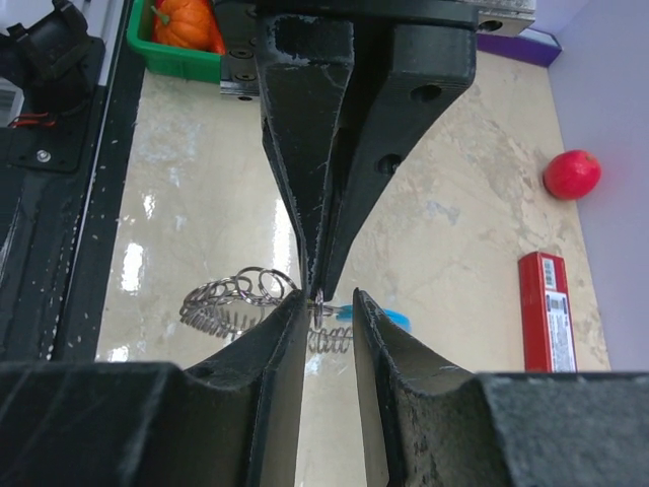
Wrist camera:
Do you think the point at <361, 256> or the point at <367, 329> is closer to the camera? Reply in plain English.
The point at <367, 329>, it seems.

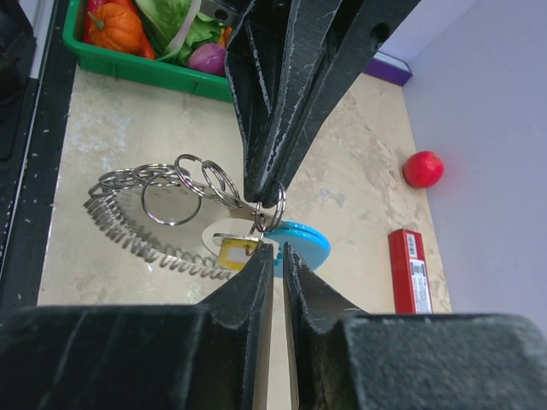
Do you think the point at <42, 55> or the point at <295, 25> is closer to the camera? Reply in plain English.
The point at <295, 25>, it seems.

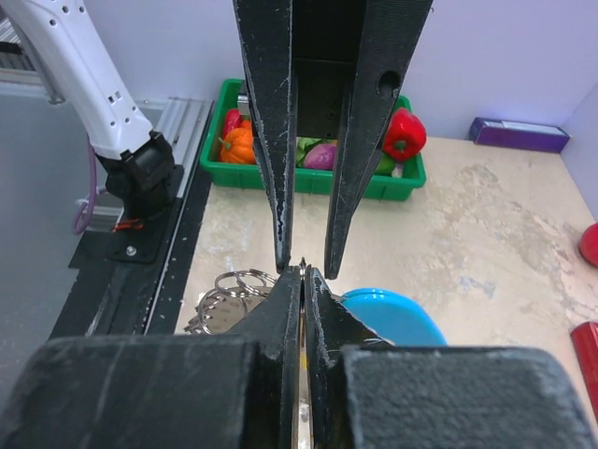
Do you think the point at <558, 263> or the point at <118, 105> is closer to the camera? Reply in plain English.
The point at <118, 105>, it seems.

